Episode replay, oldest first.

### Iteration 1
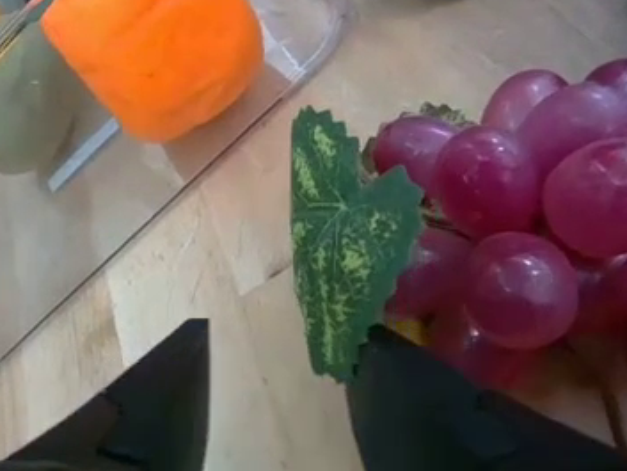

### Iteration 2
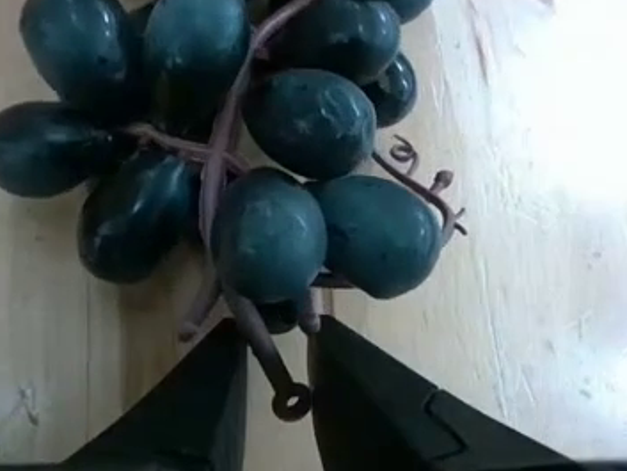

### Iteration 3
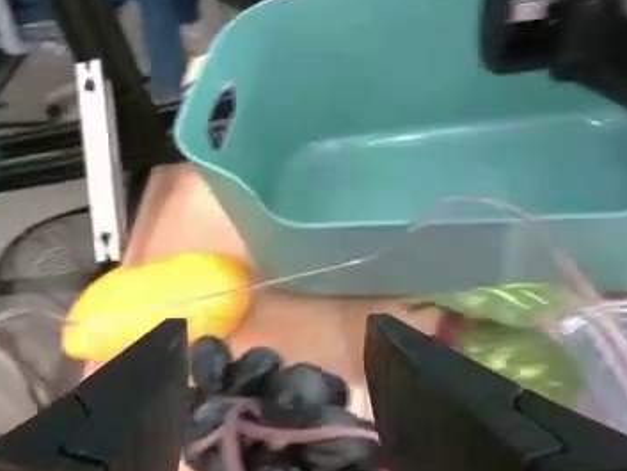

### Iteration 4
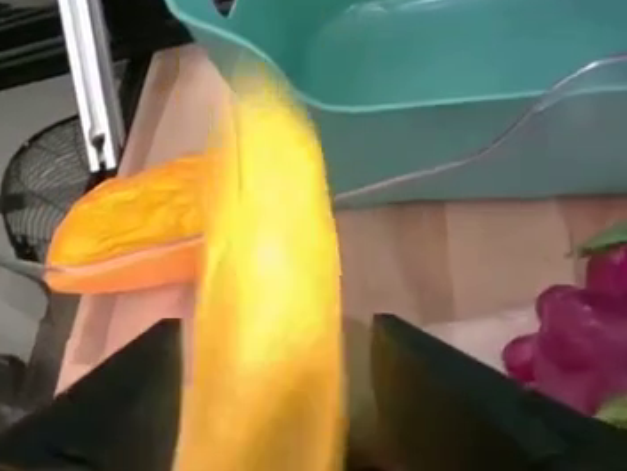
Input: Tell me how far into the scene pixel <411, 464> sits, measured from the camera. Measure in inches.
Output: 3.6
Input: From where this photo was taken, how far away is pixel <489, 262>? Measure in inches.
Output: 10.0
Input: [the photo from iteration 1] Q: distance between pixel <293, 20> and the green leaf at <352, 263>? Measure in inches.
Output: 5.9
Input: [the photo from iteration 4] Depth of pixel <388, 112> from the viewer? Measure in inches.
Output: 8.3
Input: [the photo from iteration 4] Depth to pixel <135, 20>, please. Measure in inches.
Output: 15.1
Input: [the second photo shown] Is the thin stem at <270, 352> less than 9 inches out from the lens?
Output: yes
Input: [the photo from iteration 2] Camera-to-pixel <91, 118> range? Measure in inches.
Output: 3.9
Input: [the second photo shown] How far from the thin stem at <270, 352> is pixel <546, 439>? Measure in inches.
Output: 2.9
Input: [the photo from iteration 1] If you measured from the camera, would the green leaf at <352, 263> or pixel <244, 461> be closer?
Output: green leaf at <352, 263>
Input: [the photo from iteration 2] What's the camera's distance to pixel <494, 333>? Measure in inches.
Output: 5.5
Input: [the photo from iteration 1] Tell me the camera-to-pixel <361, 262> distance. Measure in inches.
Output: 3.8
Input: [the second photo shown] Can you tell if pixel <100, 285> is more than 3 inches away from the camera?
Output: yes
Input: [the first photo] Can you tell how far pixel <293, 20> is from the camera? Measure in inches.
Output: 8.6
